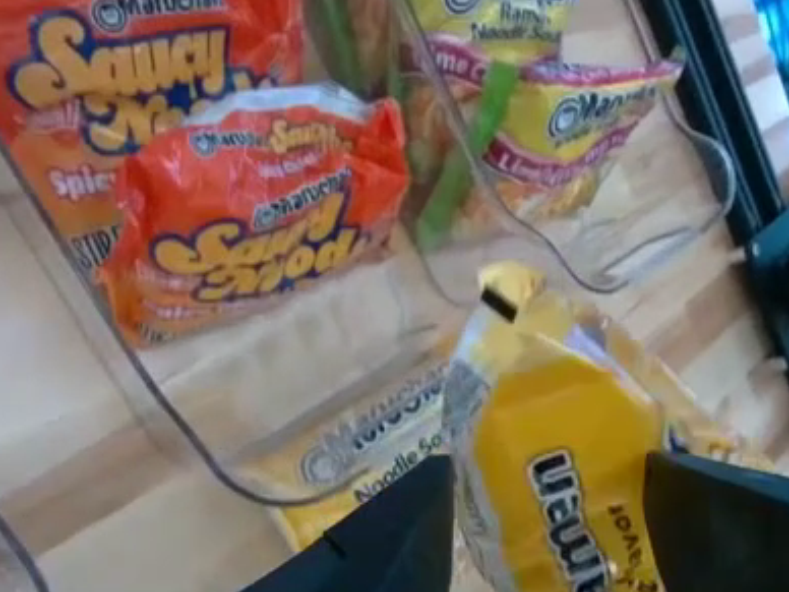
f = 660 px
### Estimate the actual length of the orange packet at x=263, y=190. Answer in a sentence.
Based on the photo, the length of the orange packet at x=263, y=190 is estimated at 12.4cm.

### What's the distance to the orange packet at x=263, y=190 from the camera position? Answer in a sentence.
Along the camera's viewing axis, the orange packet at x=263, y=190 is 22.0cm out.

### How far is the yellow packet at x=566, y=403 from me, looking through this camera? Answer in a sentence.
In camera coordinates, the yellow packet at x=566, y=403 has a depth of 10.9cm.

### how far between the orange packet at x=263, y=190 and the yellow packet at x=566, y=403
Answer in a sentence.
The estimated distance from the yellow packet at x=566, y=403 to the orange packet at x=263, y=190 is 15.6cm.

